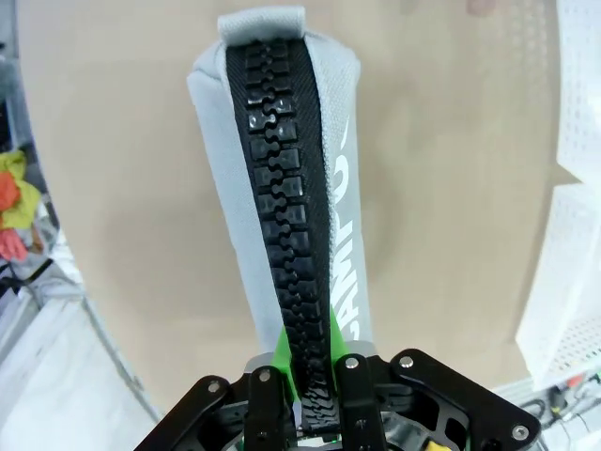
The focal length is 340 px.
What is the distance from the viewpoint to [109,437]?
1.270 m

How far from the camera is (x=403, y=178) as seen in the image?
24.3 cm

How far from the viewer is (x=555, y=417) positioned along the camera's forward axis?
2.245 ft

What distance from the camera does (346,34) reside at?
19.4 centimetres

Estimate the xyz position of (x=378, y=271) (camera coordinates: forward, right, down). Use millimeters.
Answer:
(280, 65, 34)

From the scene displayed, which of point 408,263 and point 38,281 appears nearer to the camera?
point 408,263

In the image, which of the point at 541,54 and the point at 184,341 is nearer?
the point at 541,54

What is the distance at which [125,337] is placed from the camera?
1.037 ft

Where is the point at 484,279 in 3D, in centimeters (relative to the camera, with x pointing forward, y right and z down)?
(28.9, 17.2, 4.6)

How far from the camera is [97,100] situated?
0.207m

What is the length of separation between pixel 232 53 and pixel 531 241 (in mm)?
304

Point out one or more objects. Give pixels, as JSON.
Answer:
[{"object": "pouch", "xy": [220, 178]}]

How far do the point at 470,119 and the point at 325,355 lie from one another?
20.2 cm

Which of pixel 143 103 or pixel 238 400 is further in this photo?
pixel 143 103

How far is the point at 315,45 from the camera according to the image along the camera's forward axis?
9.8 centimetres

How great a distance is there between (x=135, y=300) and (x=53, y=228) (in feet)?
4.059

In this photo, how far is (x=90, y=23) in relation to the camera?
7.04 inches

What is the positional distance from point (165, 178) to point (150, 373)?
239mm
